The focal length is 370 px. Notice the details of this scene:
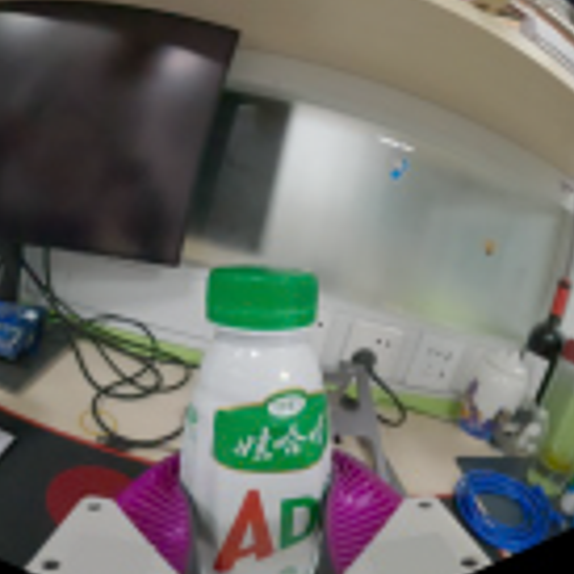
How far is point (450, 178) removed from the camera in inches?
20.47

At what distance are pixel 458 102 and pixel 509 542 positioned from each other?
566mm

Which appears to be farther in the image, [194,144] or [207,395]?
[194,144]

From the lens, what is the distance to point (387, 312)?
1.798ft

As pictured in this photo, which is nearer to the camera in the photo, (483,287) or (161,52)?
(161,52)

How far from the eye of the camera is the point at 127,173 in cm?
39.2

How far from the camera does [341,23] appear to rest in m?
0.323

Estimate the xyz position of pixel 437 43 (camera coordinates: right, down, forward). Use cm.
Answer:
(16.9, -26.1, 30.2)

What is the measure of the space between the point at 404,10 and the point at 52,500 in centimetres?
53.6

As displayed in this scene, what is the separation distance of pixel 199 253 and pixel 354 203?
237 mm

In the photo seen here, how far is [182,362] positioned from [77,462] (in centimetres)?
24.7

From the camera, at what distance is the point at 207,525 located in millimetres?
96

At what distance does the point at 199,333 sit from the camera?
1.720 feet

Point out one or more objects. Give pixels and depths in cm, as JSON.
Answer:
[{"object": "white plastic bottle", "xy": [257, 446], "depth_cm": 9.5}, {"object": "dark monitor", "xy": [43, 131], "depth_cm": 33.3}]

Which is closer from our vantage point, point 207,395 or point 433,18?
point 207,395

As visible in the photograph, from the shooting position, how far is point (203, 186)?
499mm

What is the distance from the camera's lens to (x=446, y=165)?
515mm

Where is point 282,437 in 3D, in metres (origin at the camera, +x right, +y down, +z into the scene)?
(-0.001, 0.042, 0.096)
